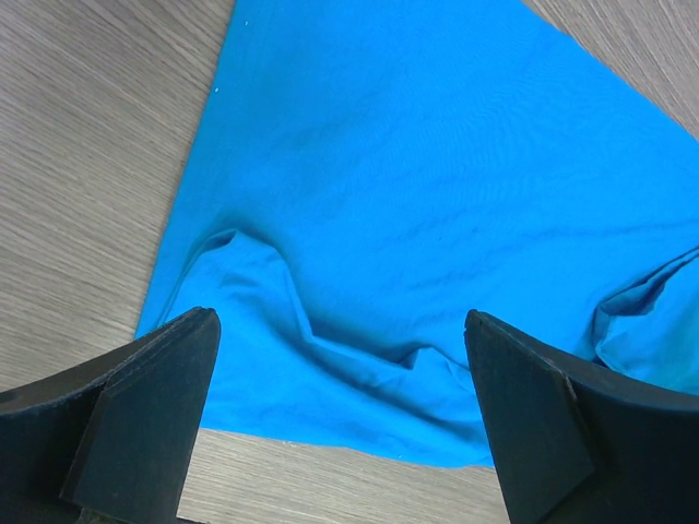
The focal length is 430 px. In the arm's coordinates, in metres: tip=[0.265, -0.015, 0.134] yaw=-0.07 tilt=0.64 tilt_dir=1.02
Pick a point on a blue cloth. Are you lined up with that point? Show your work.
Blue cloth: at (406, 164)
Spot straight below the gripper: (276, 235)
Error right in the image ≈ 0.082 m
Error up in the image ≈ 0.040 m
Image right, in the arm's axes = (cos(yaw), sin(yaw)) = (cos(-0.07), sin(-0.07)) = (0.998, -0.070)
Image up, in the arm's axes = (-sin(yaw), cos(yaw)) = (0.070, 0.998)
Move = error right × image right + error up × image up = 0.082 × (0.998, -0.070) + 0.040 × (0.070, 0.998) = (0.085, 0.034) m
New position = tip + move = (0.265, -0.015) + (0.085, 0.034) = (0.350, 0.019) m
Length of the move = √(0.085² + 0.034²) = 0.092 m
Lined up (within 0.02 m)? 0.092 ≥ 0.02, so no
